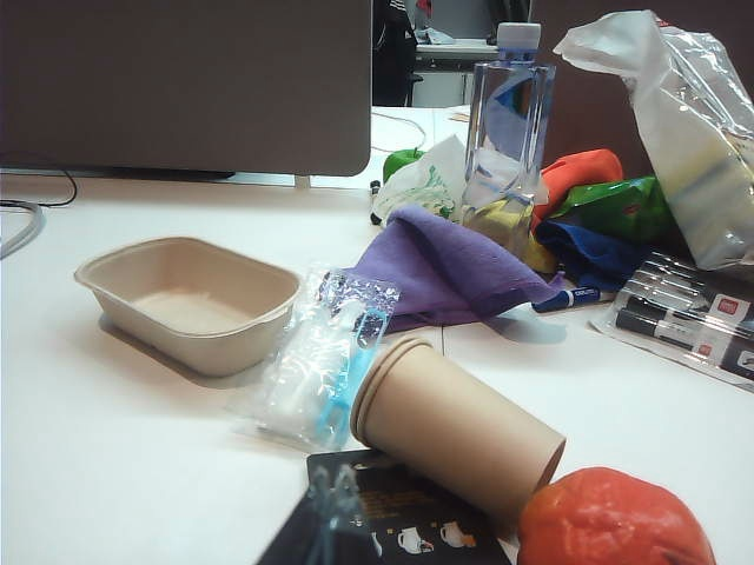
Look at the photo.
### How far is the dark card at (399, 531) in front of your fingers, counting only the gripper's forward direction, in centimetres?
11.3 centimetres

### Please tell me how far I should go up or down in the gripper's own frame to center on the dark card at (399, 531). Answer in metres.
0.163 metres down

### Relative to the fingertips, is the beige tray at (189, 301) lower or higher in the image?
higher

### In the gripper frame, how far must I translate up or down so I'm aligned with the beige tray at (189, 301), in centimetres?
17.0 centimetres down

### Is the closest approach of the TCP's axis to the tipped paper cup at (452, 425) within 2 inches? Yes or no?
no

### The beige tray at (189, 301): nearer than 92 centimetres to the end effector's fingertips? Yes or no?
yes

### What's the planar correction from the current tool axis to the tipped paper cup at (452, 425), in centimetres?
4.1 centimetres right, then 11.5 centimetres down

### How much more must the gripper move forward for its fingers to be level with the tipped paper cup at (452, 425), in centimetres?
13.9 centimetres

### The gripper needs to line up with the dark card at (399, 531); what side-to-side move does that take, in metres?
0.015 metres right

